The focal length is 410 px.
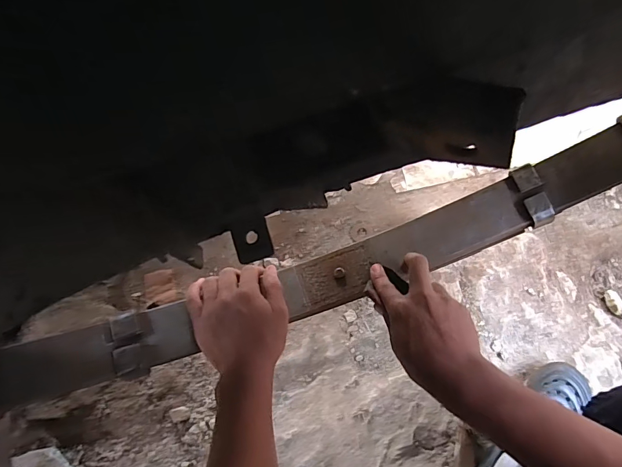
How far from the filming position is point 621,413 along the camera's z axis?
41.9 centimetres

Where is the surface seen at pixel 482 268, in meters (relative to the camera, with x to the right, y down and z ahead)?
(0.319, 0.065, 0.711)

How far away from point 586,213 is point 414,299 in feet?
1.950

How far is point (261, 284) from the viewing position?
0.500m

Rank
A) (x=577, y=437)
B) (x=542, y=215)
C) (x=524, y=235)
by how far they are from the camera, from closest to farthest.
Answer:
(x=577, y=437) → (x=542, y=215) → (x=524, y=235)

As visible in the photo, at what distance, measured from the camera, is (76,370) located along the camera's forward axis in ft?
1.530

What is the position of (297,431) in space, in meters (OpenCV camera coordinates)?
(-0.020, 0.333, 0.671)

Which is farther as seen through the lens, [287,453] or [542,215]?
[287,453]

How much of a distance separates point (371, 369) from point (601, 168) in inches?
18.42

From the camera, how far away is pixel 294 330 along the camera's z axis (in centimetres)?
71.7

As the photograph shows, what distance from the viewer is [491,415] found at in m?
0.330

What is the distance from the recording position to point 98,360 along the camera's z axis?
47.3 cm

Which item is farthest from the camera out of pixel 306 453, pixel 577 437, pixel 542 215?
pixel 306 453

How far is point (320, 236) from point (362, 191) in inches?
5.15

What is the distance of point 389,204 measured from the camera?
80.1 cm

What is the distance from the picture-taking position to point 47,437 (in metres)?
0.712

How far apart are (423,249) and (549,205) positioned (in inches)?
6.14

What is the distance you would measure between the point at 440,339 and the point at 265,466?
0.201 metres

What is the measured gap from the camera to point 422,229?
1.667 feet

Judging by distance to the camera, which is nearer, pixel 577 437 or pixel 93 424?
pixel 577 437

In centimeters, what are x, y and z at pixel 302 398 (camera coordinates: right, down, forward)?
(-1.1, 28.4, 68.9)

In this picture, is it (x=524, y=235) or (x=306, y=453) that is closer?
(x=306, y=453)

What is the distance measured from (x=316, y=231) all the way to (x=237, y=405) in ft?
1.448
